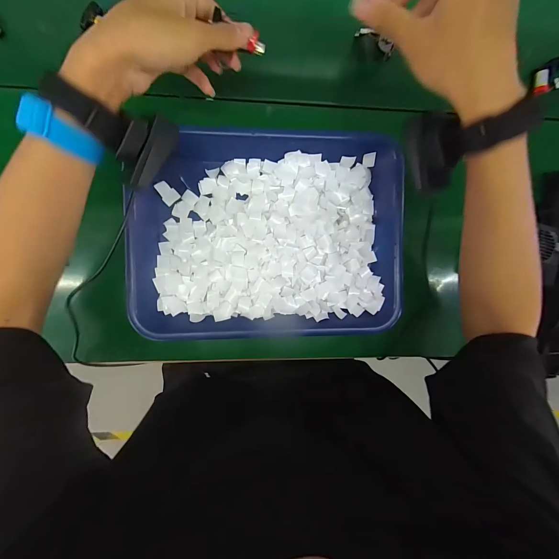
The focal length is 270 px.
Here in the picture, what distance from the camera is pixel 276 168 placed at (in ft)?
1.142

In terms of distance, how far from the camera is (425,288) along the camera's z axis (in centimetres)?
42.0

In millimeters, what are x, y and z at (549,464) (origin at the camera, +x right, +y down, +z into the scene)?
(199, 136, 198)

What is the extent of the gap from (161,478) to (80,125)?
32.1 centimetres

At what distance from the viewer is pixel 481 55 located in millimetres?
187

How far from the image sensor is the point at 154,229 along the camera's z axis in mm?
336

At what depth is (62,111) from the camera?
0.205m

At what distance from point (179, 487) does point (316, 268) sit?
0.914 ft

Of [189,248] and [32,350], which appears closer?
[32,350]

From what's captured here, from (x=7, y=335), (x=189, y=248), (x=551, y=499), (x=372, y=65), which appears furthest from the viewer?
(x=372, y=65)

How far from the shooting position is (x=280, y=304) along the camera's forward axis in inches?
13.79

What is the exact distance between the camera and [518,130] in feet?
0.698

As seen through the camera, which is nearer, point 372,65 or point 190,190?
point 190,190

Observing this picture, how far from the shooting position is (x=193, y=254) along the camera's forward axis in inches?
13.60

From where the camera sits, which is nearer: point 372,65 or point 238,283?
point 238,283

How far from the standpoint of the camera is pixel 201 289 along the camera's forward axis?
34.4 centimetres

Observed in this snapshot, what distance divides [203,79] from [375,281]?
1.023 ft

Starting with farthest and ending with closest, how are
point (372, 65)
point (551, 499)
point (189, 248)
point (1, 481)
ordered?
point (372, 65), point (189, 248), point (551, 499), point (1, 481)

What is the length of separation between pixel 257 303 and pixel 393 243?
0.191 m

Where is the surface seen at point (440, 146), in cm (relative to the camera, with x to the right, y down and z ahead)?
(14.0, -11.5, 23.3)

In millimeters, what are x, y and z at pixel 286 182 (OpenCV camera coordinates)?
(10, -126, 347)

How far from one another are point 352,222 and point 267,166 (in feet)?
0.437

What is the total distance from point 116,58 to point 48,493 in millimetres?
318
